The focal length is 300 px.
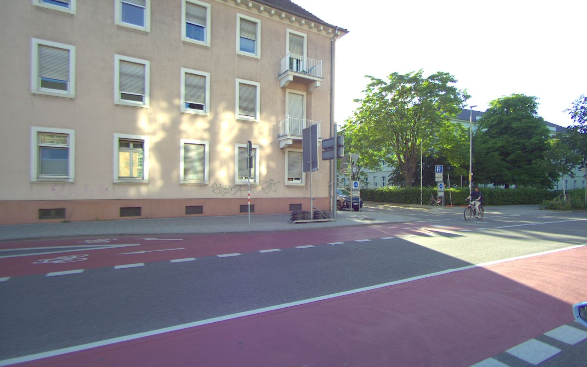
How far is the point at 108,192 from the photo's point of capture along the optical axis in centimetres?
1337

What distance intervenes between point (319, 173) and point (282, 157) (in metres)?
2.73

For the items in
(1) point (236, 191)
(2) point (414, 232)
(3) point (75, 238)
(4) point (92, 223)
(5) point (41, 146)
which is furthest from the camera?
(1) point (236, 191)

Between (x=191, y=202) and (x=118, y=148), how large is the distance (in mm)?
4028

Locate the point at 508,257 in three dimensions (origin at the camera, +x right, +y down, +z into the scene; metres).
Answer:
(4.33, 1.40, 6.13)

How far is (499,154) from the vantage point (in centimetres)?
3826

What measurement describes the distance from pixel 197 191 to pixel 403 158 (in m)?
24.4

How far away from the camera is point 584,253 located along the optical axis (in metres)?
6.65

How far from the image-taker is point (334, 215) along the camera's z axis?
15.0 metres

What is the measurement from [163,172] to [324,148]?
816 centimetres

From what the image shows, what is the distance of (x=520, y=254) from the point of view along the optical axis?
643 cm

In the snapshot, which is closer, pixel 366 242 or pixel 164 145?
pixel 366 242

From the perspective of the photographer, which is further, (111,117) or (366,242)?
(111,117)

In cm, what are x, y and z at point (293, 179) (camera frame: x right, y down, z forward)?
(-12, -36, 1830)

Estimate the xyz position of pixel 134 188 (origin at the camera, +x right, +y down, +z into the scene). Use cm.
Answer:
(-743, 11, 1386)

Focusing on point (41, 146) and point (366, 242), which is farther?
point (41, 146)

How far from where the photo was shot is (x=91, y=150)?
13.0 m

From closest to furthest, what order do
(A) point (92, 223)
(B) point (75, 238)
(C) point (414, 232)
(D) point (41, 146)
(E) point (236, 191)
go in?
(B) point (75, 238) → (C) point (414, 232) → (A) point (92, 223) → (D) point (41, 146) → (E) point (236, 191)

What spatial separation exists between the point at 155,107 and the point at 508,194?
32692 mm

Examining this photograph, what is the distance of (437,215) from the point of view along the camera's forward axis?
1679cm

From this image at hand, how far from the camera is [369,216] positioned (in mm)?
15582

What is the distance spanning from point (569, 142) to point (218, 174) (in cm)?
3425

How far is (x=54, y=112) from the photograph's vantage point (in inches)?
487
